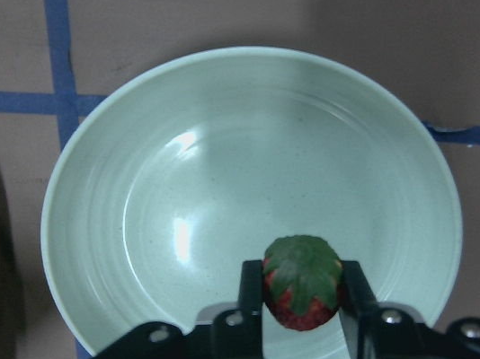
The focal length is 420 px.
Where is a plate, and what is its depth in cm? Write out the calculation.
Pixel: (230, 150)
Edges: (43, 211), (450, 175)
Apparent size = √((450 − 43)² + (211 − 175)²) = 409 px
Physical size ≈ 18.1 cm
Depth = focal length × physical size ÷ apparent size = 420 × 18.1 ÷ 409 = 18.6 cm
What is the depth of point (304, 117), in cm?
19.2
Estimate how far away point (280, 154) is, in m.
0.20
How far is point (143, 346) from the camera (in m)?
0.10
